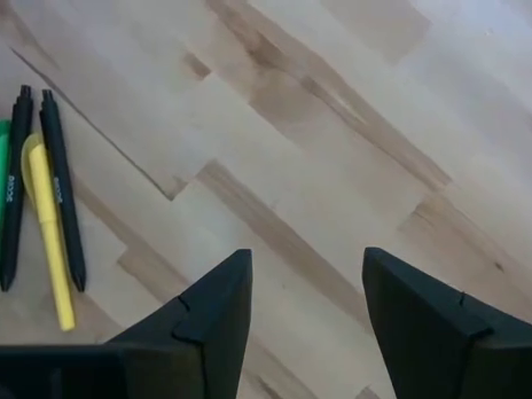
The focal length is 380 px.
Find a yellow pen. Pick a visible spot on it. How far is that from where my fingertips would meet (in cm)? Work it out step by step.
Where the fingertips would meet: at (317, 269), depth ≈ 10.9 cm
Yellow pen: at (36, 170), depth ≈ 25.6 cm
Ahead = object depth - fingertip depth = 25.6 - 10.9 = 14.7 cm
Right of the fingertips ≈ -17.9 cm
Down from the fingertips ≈ -4.3 cm
Distance = √(ahead² + right² + down²) = √(14.7² + (-17.9)² + (-4.3)²) = 23.6 cm
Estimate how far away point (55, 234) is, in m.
0.258
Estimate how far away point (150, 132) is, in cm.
26.6
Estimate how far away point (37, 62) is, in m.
0.272
